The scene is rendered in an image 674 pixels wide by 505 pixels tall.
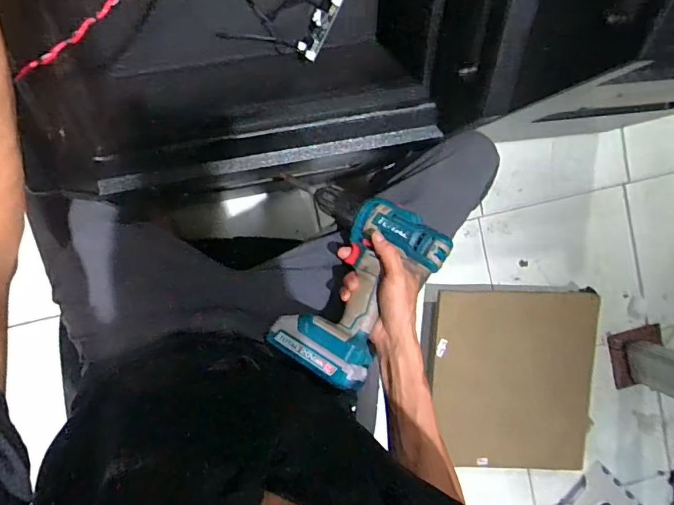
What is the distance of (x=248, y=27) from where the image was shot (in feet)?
1.814

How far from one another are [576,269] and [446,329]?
0.411 m

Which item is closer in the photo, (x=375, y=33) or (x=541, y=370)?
(x=375, y=33)

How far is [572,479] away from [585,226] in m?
0.645

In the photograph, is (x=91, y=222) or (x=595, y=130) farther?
(x=595, y=130)

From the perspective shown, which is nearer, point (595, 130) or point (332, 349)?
point (332, 349)

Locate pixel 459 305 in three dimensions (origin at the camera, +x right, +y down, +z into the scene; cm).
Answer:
(28.8, 12.5, 109.4)

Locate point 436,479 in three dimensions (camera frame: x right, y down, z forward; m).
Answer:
(0.106, 0.243, 0.495)

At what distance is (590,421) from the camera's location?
1.184 m

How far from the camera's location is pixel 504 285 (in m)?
1.170

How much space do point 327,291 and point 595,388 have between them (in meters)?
0.943

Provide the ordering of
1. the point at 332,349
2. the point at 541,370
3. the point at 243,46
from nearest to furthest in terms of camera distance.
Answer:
the point at 332,349 < the point at 243,46 < the point at 541,370

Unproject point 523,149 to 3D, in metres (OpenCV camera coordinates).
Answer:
(0.467, -0.259, 1.166)

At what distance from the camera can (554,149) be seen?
46.73 inches

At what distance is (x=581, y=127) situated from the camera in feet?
3.910

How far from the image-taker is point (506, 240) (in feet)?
3.839

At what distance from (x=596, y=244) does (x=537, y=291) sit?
0.751 ft

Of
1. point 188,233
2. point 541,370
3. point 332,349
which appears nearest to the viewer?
point 332,349

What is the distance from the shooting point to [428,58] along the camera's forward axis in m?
0.507

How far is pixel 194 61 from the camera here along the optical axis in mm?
557

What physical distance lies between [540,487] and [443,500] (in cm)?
87.9

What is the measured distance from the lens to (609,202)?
1200mm

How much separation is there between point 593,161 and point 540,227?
0.731 feet
